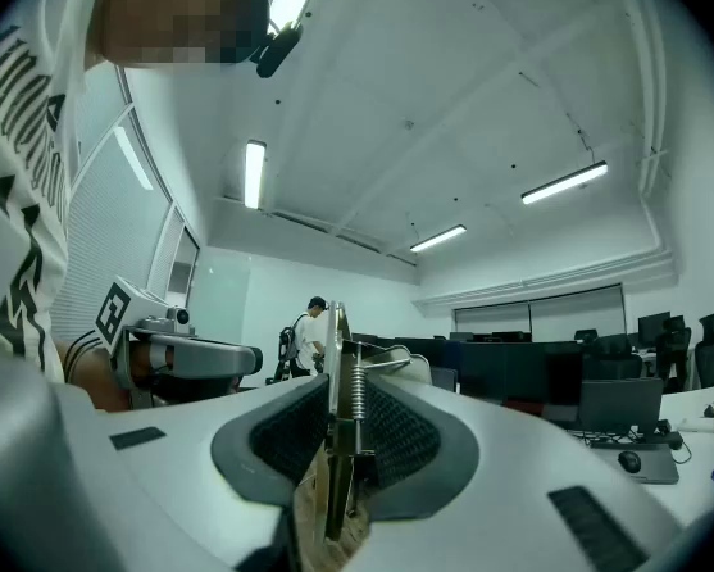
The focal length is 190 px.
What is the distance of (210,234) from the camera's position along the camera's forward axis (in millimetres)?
2939

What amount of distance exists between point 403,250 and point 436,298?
1604 millimetres

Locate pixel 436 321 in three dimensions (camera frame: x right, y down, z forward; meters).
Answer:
(2.057, 0.916, 4.823)

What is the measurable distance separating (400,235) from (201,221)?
399.6cm

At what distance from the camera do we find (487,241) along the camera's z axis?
3781 millimetres

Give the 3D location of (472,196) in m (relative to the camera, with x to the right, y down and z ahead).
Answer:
(2.024, -1.531, 2.938)

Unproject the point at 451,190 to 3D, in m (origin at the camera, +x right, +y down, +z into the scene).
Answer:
(1.605, -1.585, 2.887)

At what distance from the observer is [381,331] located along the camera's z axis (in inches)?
171.70

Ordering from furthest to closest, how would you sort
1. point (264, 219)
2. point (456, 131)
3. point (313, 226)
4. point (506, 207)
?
1. point (313, 226)
2. point (264, 219)
3. point (506, 207)
4. point (456, 131)

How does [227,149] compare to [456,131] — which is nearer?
[456,131]

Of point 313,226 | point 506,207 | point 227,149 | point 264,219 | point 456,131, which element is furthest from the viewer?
point 313,226

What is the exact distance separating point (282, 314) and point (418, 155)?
340.4cm

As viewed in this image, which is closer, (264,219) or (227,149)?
(227,149)

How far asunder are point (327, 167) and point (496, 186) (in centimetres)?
276.1

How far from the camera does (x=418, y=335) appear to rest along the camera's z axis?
4.94m

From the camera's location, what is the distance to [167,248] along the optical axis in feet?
5.12

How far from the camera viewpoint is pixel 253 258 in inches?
129.74

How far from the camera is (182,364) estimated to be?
12.8 cm

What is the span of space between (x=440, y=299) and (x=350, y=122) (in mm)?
3996

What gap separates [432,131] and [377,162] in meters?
0.94

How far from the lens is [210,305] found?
273.8 cm

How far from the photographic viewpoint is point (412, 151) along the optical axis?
6.947ft
